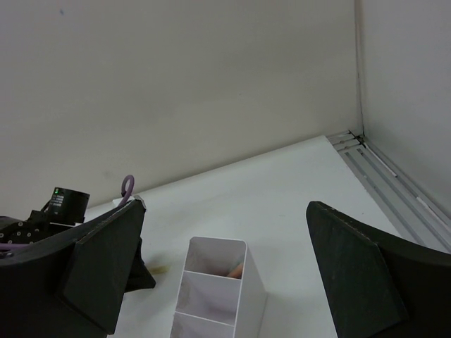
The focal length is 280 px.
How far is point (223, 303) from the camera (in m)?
0.43
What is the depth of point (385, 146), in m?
0.66
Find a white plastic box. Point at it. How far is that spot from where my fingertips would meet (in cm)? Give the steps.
Where the fingertips would meet: pixel (223, 206), depth ≈ 14.9 cm
White plastic box: pixel (218, 306), depth ≈ 44.3 cm
Ahead = object depth − fingertip depth = 44.3 − 14.9 = 29.4 cm
Right of the fingertips ≈ -0.7 cm
Down from the fingertips ≈ 20.2 cm
Distance = √(ahead² + right² + down²) = √(29.4² + (-0.7)² + 20.2²) = 35.7 cm
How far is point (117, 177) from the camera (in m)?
0.79
